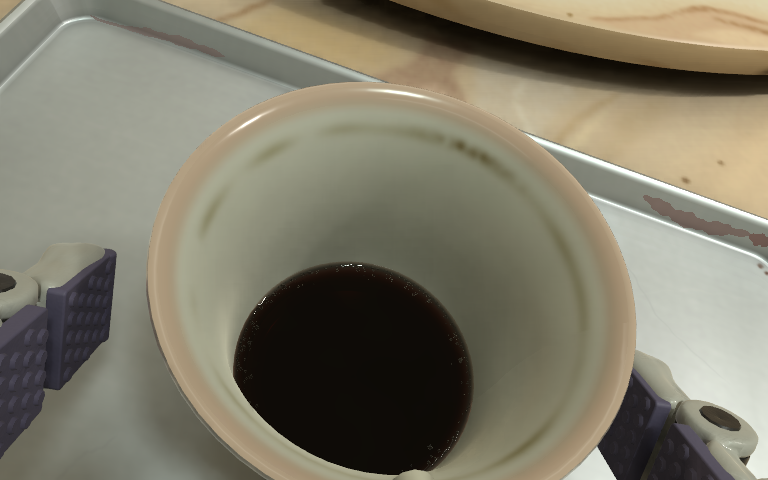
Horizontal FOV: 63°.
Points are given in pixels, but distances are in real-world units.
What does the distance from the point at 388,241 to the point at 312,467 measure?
0.087 metres

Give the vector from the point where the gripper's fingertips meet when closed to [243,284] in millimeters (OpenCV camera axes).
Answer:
(-31, -13, 9)

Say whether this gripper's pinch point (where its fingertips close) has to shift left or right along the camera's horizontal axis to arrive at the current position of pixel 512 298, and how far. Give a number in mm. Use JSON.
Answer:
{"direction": "right", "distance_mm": 37}

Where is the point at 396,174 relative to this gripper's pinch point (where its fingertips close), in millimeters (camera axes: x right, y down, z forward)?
(8, -41, 10)

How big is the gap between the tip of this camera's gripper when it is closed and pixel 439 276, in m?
0.042

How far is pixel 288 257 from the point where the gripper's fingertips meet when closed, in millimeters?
39

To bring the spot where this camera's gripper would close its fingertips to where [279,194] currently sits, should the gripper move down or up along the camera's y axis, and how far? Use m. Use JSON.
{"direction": "up", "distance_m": 0.035}

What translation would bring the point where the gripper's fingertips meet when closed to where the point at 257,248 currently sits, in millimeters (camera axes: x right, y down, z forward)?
(-26, -22, 6)

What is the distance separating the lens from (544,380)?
0.433 ft

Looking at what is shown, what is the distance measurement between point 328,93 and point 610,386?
0.086 metres

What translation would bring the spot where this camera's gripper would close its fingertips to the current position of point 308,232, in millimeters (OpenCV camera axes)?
(-16, -26, 21)

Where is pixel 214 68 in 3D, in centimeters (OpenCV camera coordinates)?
(-6.6, -6.6, 24.0)

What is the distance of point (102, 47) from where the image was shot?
234 millimetres

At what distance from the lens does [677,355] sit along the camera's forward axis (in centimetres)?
21.2

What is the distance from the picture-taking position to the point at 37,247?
0.186 meters

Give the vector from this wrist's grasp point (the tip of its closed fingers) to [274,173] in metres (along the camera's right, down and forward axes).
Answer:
(-0.020, -0.039, -0.005)

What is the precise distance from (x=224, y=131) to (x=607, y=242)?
85mm

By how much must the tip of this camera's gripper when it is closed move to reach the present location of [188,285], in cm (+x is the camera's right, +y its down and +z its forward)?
(-3.2, -1.5, -3.1)

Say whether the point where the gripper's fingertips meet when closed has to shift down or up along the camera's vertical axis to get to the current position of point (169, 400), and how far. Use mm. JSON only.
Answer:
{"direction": "down", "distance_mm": 20}

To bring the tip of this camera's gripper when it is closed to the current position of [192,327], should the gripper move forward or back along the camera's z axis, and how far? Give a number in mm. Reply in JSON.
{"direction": "back", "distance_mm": 36}
